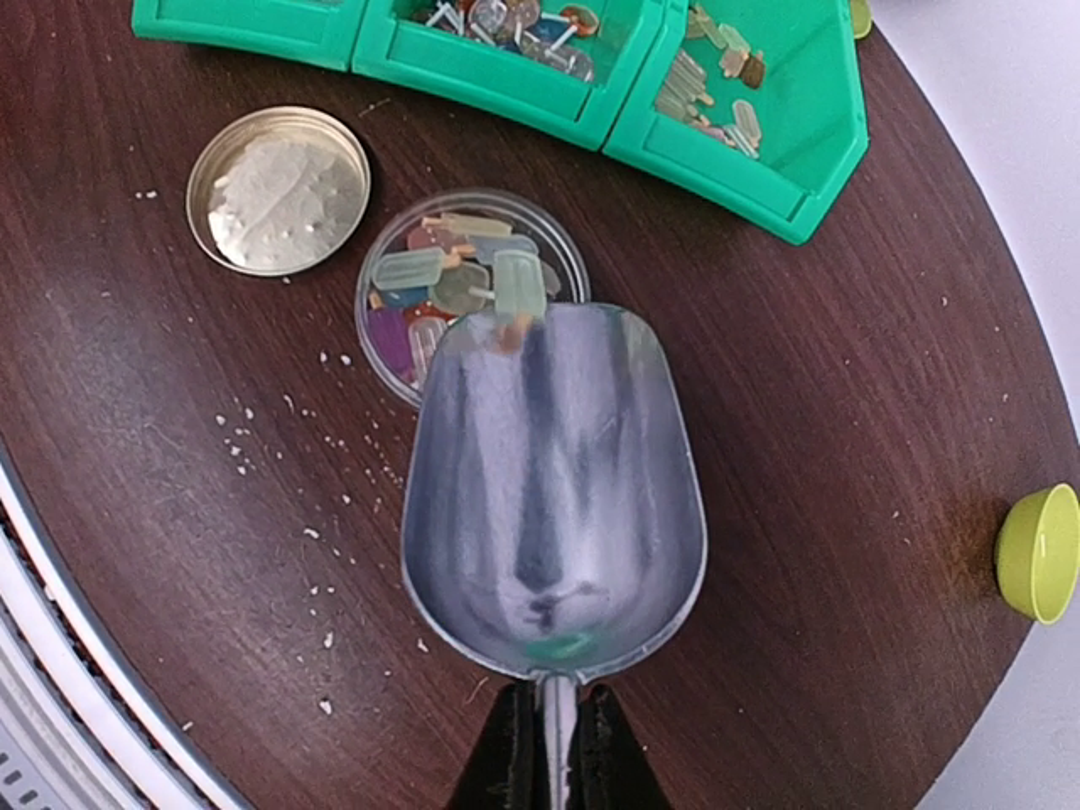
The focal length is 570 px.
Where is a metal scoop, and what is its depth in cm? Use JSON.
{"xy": [552, 530], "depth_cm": 10.6}
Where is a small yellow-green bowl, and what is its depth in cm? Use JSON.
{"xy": [1036, 556], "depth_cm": 29.9}
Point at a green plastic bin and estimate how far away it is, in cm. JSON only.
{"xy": [807, 102], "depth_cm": 27.7}
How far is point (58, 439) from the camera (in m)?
0.191
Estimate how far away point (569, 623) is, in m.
0.093
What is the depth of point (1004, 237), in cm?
41.2
